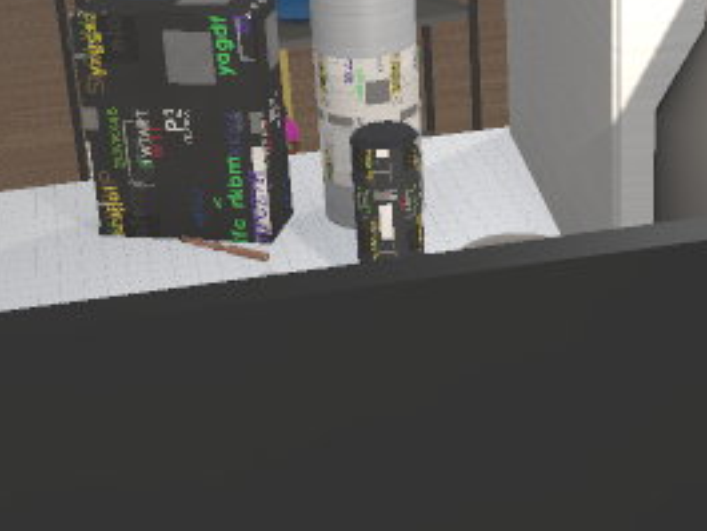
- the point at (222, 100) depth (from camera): 1.4 metres
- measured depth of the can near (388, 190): 1.3 metres
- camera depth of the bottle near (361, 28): 1.4 metres
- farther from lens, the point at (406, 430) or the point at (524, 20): the point at (524, 20)
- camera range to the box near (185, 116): 1.4 metres
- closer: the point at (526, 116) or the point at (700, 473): the point at (700, 473)
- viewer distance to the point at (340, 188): 1.5 metres
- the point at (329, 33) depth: 1.4 metres
